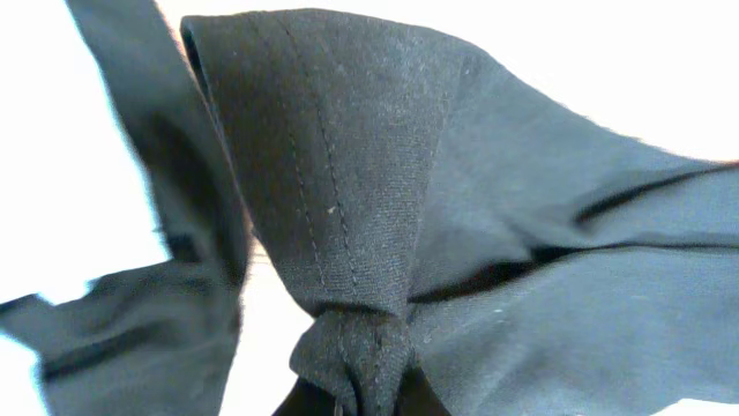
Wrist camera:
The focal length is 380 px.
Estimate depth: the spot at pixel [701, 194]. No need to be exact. 0.22 meters.
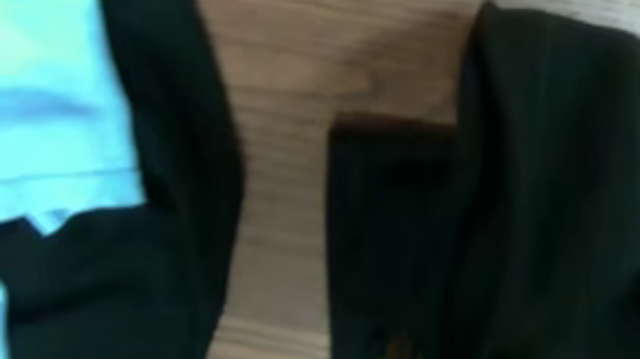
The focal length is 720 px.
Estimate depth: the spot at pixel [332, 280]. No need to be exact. 0.33 meters.
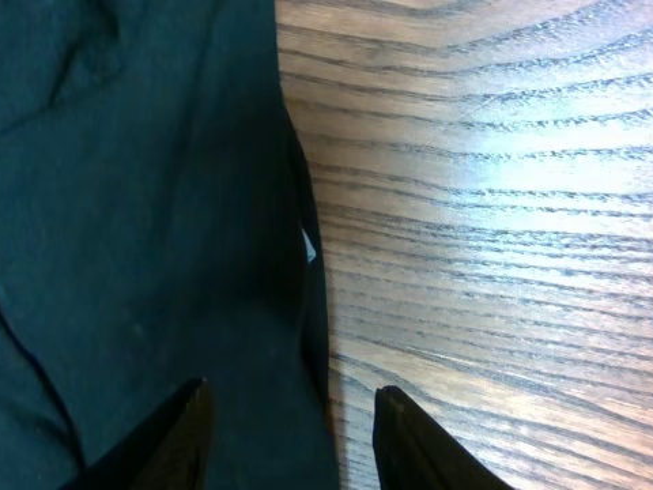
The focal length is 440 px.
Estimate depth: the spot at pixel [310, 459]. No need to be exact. 0.14 meters.
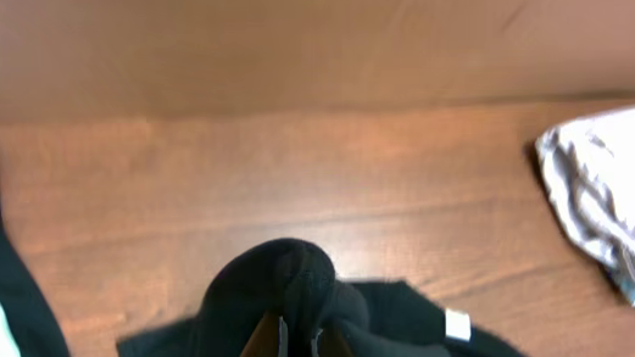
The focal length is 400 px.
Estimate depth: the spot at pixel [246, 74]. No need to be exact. 0.47 meters.
